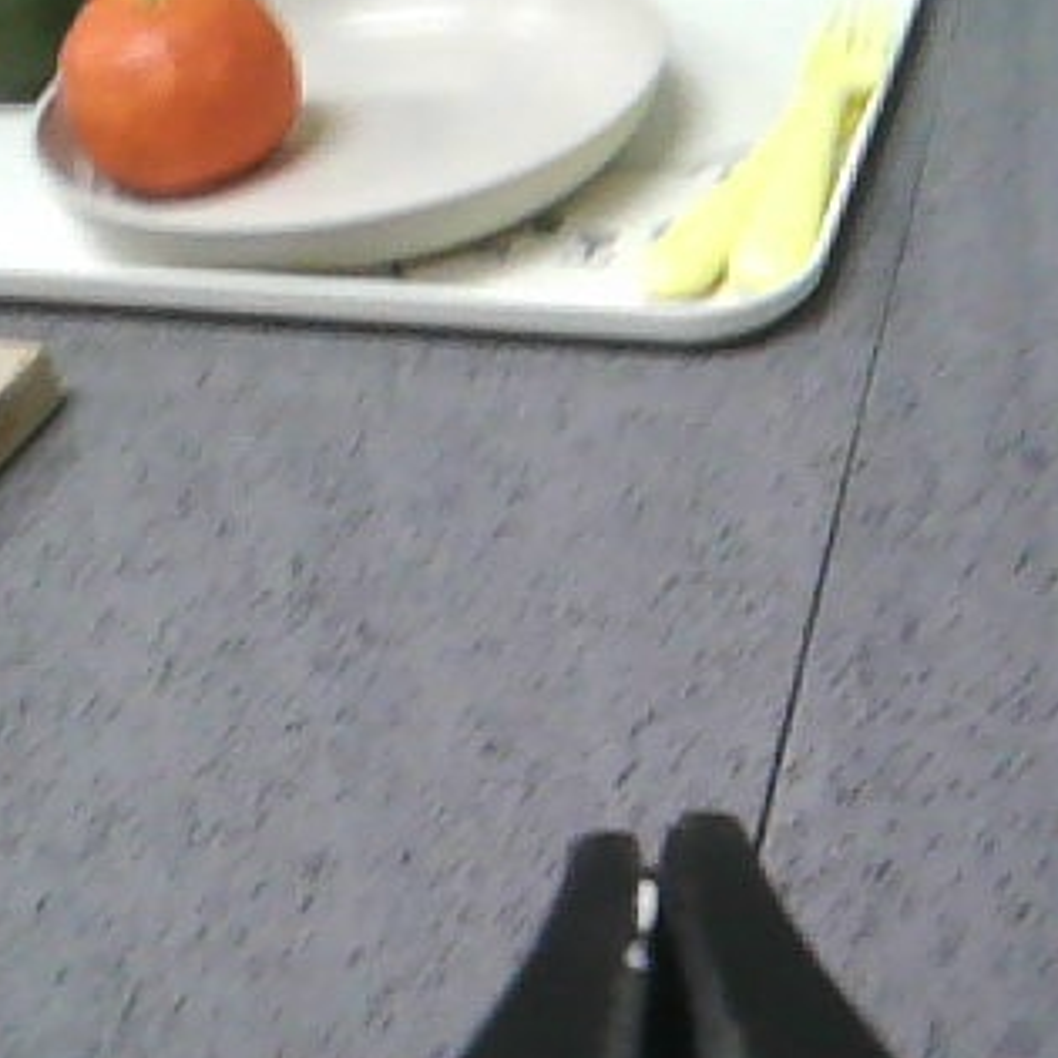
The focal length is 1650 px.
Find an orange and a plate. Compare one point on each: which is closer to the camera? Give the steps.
Orange: at (176, 65), depth ≈ 48.8 cm
Plate: at (475, 82), depth ≈ 58.2 cm
Depths: 48.8 < 58.2
Closer to the camera: orange
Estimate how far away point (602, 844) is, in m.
0.11
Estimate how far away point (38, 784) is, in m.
0.33
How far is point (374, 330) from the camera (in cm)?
46.0
